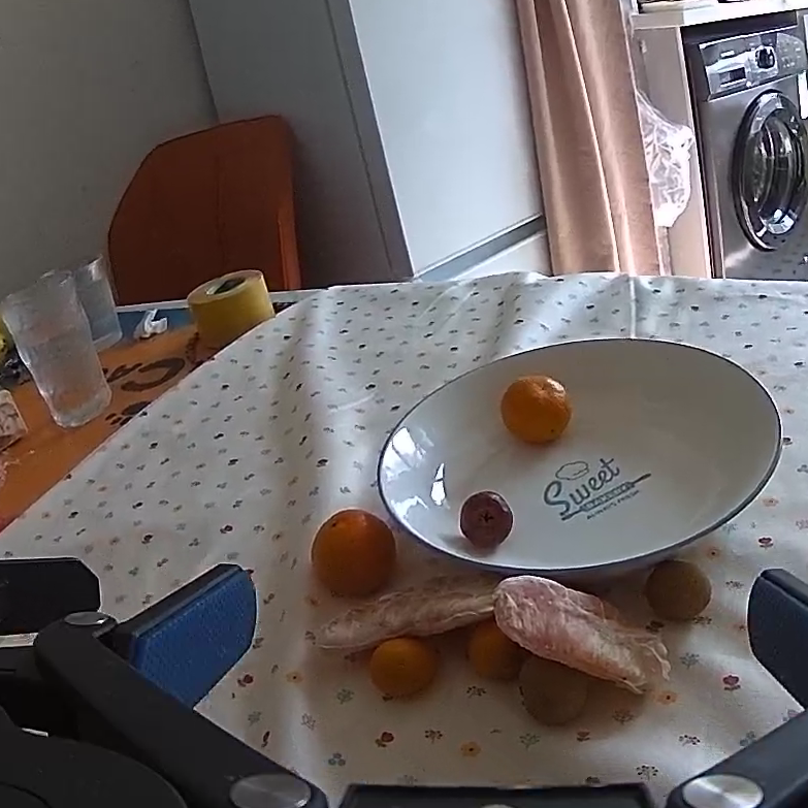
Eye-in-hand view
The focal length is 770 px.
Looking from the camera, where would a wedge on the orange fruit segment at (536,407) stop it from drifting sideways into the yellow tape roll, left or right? left
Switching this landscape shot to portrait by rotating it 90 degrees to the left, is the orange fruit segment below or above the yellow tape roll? above
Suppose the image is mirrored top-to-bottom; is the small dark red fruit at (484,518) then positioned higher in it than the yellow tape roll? yes
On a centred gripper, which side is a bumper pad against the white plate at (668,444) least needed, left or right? left
